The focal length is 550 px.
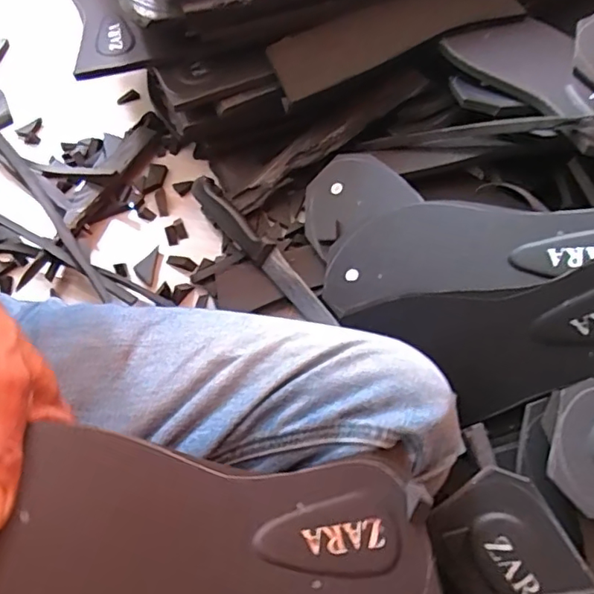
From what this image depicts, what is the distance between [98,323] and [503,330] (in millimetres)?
283

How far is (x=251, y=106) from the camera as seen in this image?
0.531m

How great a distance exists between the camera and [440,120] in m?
0.542

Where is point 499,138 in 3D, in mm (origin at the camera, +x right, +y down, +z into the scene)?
(173, -138, 471)

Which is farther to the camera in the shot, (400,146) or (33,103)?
(33,103)

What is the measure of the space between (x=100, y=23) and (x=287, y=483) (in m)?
0.509

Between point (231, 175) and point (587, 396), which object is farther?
point (231, 175)

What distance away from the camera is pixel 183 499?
0.266 m

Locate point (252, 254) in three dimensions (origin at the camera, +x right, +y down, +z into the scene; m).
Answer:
(-0.042, -0.041, 0.504)

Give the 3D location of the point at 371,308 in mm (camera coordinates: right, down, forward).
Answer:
(59, 8, 444)

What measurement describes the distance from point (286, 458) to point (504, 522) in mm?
138

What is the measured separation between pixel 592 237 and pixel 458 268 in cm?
9.0

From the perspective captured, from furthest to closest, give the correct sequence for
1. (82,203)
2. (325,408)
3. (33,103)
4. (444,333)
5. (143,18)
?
(33,103), (82,203), (143,18), (444,333), (325,408)

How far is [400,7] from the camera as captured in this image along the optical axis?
509 millimetres

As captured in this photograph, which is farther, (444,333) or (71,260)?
(71,260)

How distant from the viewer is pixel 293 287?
48.8 cm

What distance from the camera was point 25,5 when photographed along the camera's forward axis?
3.181 ft

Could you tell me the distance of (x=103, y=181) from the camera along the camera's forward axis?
1.810 feet

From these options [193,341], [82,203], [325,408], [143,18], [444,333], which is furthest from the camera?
[82,203]

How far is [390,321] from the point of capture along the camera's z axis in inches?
17.19

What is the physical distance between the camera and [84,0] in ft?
1.903

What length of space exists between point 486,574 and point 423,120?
0.398 m

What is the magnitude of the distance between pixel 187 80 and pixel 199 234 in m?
0.154
